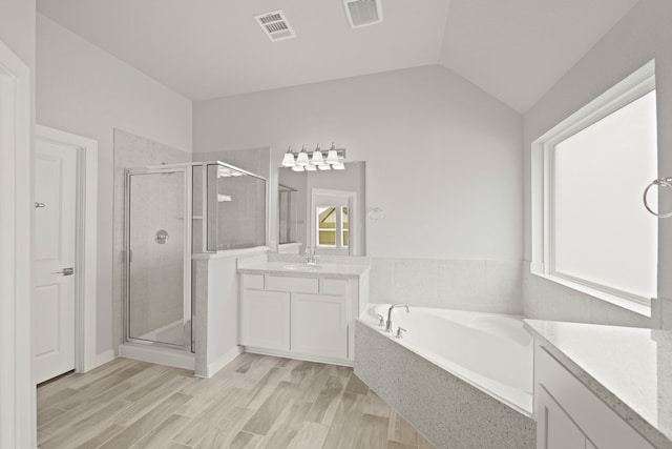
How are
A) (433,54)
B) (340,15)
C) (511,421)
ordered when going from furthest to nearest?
(433,54) > (340,15) > (511,421)

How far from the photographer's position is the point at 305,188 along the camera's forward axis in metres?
3.38

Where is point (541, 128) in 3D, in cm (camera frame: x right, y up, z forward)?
(162, 76, 243)

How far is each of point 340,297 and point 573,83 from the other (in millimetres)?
2222

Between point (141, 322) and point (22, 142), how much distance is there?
2017mm

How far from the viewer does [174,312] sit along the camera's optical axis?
2779 mm

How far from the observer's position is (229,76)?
3.25 metres

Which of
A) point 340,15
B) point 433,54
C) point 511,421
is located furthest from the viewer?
point 433,54

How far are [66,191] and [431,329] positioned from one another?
3.27m

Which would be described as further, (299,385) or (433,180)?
(433,180)

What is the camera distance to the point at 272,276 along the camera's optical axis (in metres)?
2.85

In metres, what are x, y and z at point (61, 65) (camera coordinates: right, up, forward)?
(-2.19, 1.26, 2.45)

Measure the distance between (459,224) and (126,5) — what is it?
3.23 meters

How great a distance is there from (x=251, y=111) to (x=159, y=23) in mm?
1266

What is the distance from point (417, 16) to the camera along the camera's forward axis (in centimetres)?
237

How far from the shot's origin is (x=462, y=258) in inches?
117

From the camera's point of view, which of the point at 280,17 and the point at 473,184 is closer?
the point at 280,17

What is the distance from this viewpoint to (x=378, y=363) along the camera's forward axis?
226cm

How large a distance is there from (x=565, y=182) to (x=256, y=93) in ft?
10.5

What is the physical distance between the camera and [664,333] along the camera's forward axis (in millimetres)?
1026

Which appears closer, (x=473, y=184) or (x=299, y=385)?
(x=299, y=385)

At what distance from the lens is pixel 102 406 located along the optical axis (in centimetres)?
208

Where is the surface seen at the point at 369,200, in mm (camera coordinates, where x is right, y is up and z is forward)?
(343, 250, 3188)
